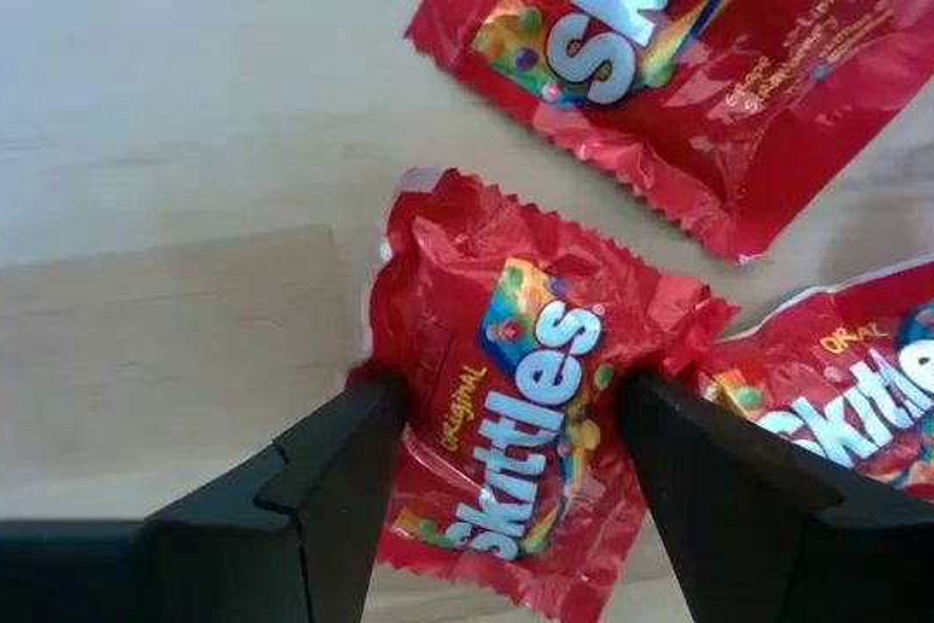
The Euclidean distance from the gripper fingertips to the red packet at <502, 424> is 12 millimetres.
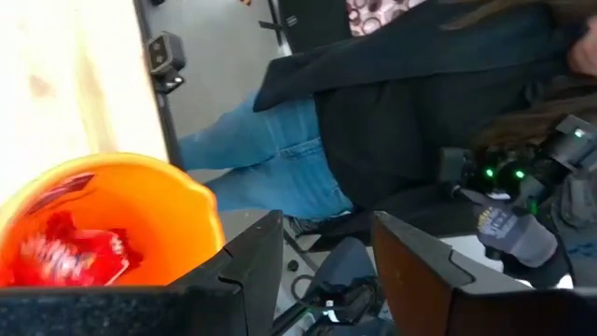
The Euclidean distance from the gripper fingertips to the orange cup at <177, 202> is 214 millimetres.
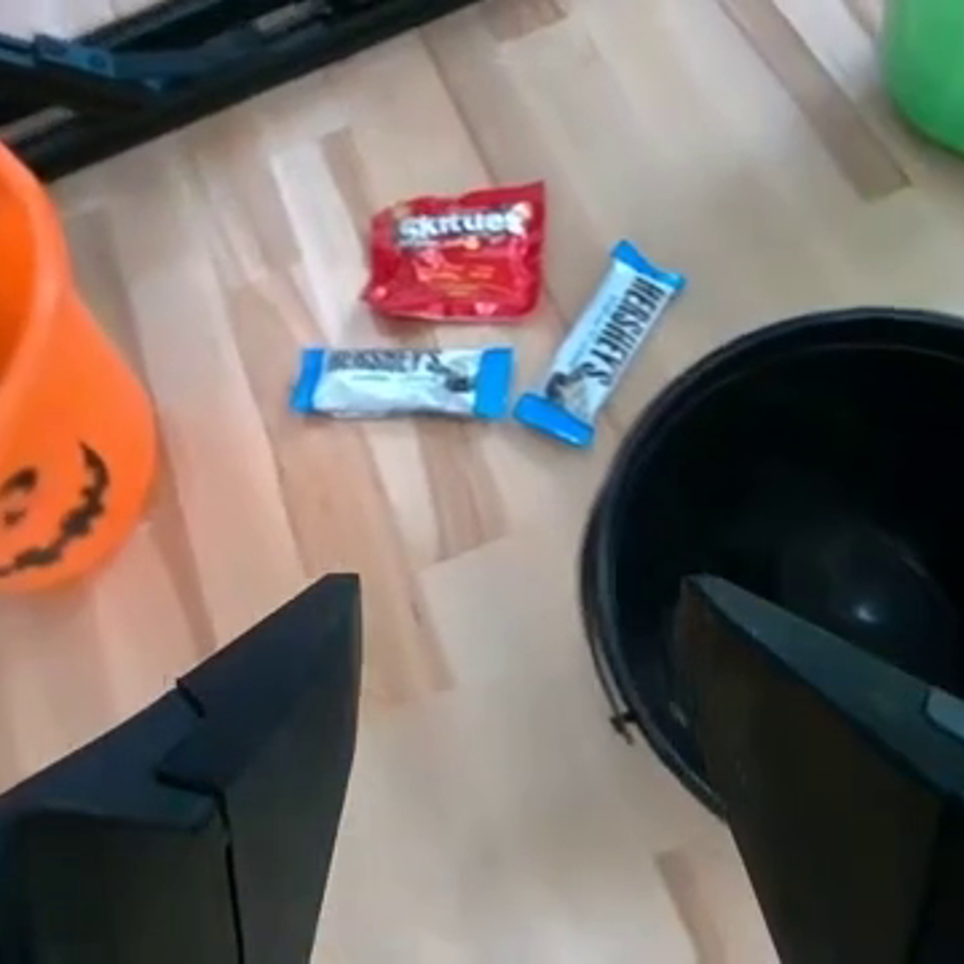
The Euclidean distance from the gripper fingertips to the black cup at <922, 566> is 263 millimetres.
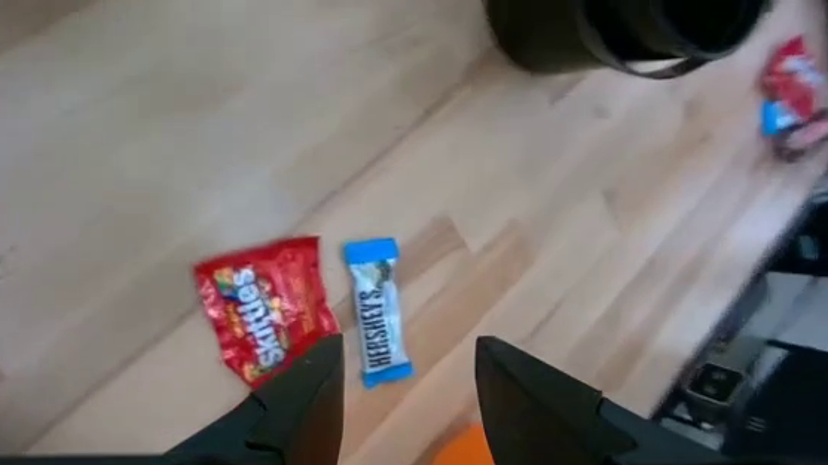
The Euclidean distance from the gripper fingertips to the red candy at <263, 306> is 172 millimetres.
